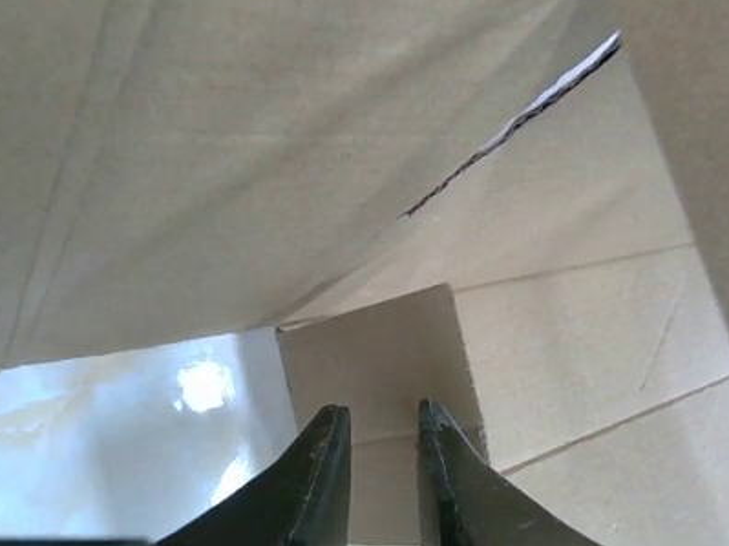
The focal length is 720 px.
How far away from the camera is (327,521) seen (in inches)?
3.81

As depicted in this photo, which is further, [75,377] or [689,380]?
[689,380]

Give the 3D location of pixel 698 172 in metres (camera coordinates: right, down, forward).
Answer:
(0.036, -0.011, 0.076)

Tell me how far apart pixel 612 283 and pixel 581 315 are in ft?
0.07

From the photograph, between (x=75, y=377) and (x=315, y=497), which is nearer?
(x=315, y=497)

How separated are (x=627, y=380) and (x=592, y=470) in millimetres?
38

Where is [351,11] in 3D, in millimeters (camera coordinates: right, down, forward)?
(-1, -26, 74)

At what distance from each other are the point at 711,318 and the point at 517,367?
120 mm

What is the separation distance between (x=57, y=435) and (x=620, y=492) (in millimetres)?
191

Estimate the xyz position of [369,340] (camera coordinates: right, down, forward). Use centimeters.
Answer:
(0.1, 1.6, 16.3)

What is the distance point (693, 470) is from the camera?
276mm

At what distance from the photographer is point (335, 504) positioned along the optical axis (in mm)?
107

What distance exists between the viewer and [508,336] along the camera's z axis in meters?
0.23

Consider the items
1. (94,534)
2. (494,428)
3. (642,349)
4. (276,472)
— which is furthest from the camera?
(642,349)

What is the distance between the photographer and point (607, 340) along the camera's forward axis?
0.26 metres

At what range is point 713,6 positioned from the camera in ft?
0.25

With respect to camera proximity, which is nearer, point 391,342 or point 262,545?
point 262,545

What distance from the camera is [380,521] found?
15.9cm

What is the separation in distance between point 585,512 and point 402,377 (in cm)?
12.1

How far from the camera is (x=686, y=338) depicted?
0.29m

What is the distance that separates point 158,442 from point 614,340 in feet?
0.56

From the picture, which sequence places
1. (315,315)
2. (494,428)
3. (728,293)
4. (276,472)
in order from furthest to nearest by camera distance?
(494,428)
(315,315)
(276,472)
(728,293)

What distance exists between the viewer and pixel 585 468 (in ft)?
0.79
